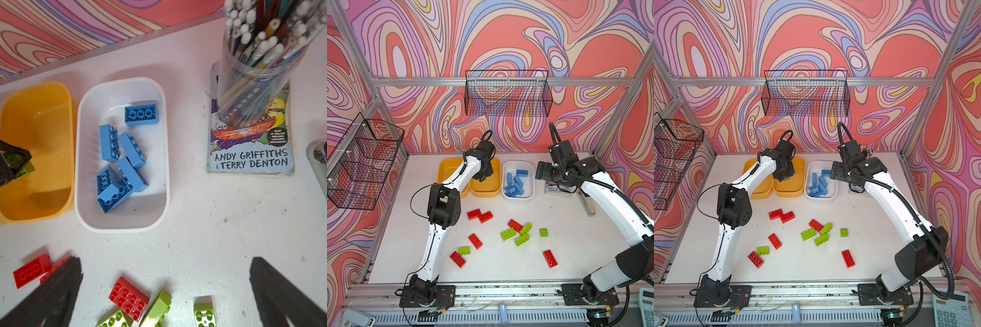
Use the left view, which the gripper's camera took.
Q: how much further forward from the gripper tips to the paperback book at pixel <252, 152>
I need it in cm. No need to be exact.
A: 22 cm
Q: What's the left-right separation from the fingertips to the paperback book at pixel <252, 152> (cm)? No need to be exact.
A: right by 15 cm
